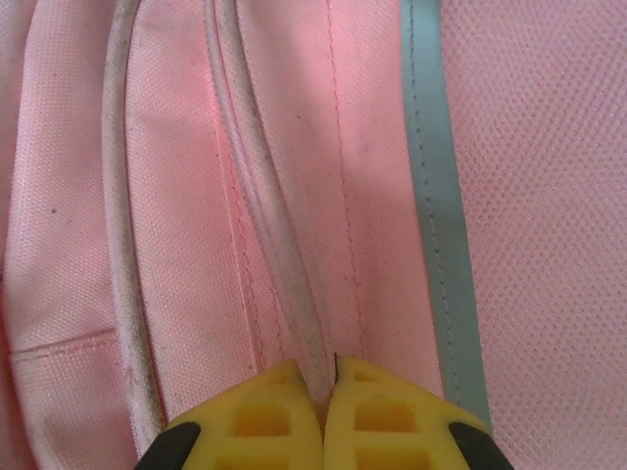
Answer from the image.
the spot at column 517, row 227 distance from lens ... 9.4 centimetres
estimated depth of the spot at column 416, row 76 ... 9.9 centimetres
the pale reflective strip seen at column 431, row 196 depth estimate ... 9.7 centimetres
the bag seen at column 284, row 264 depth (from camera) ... 8.5 centimetres
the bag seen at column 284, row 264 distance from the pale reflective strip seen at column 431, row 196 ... 4.2 centimetres
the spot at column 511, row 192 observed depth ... 9.4 centimetres
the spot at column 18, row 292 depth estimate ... 10.9 centimetres
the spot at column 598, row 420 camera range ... 8.8 centimetres
